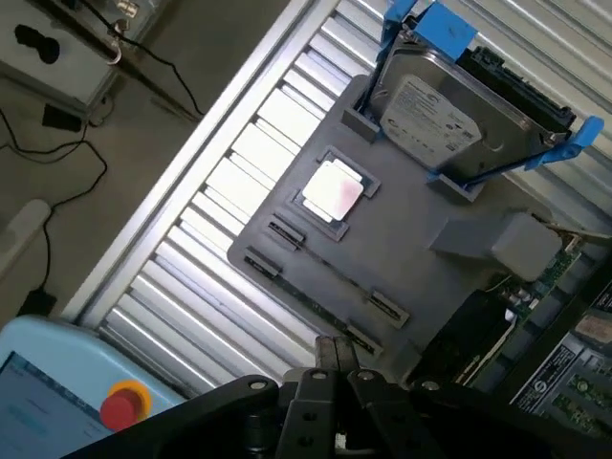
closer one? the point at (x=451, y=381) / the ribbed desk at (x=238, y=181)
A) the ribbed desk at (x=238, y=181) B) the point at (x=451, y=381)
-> B) the point at (x=451, y=381)
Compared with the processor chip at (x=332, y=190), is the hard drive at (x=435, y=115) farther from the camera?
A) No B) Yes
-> A) No
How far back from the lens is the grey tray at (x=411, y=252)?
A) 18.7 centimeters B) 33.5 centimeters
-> B) 33.5 centimeters
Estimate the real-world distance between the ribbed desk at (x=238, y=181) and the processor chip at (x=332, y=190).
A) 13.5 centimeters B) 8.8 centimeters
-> B) 8.8 centimeters
